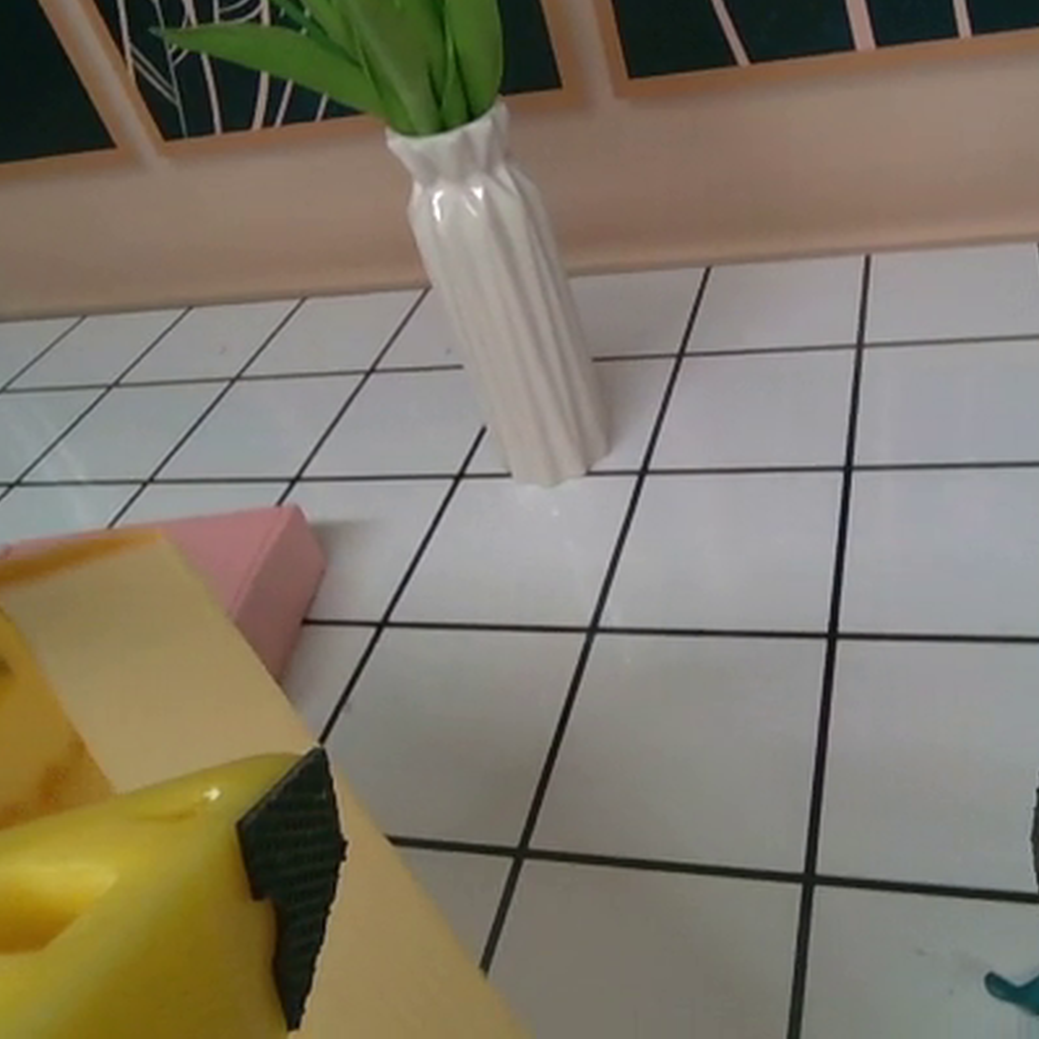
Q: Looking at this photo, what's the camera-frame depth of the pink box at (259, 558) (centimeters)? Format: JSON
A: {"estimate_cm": 44.4}
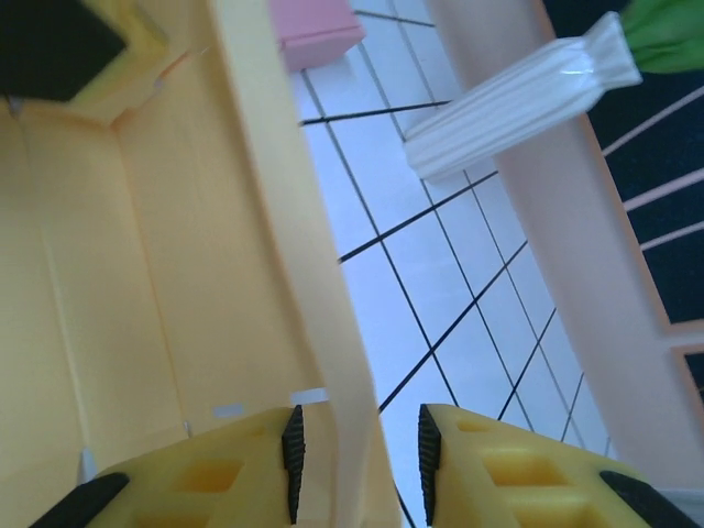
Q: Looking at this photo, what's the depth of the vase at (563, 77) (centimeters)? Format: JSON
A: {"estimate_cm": 31.1}
